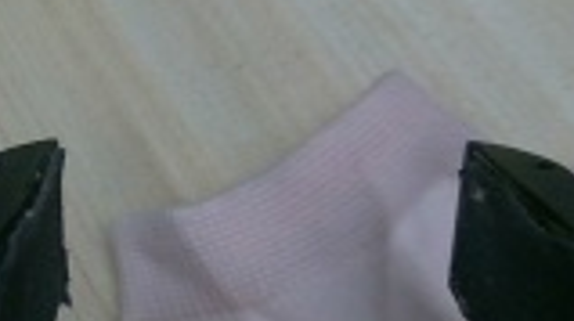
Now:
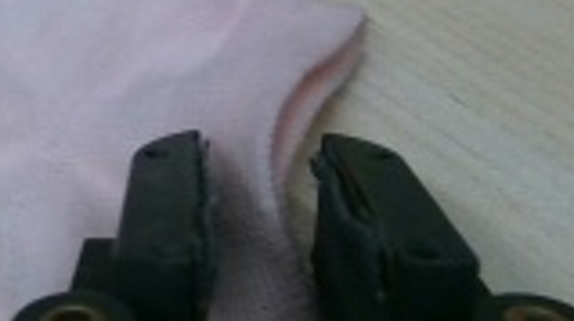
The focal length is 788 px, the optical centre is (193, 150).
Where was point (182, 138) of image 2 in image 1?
on the gripper
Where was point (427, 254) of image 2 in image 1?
on the gripper
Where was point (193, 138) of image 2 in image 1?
on the gripper
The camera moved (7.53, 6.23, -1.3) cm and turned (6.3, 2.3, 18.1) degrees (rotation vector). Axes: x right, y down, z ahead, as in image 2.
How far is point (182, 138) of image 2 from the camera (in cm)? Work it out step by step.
In image 1: it moves with the camera, so can't triangulate
Depth ≈ 9.4 cm
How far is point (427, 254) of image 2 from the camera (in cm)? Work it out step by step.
In image 1: it moves with the camera, so can't triangulate
Depth ≈ 7.1 cm
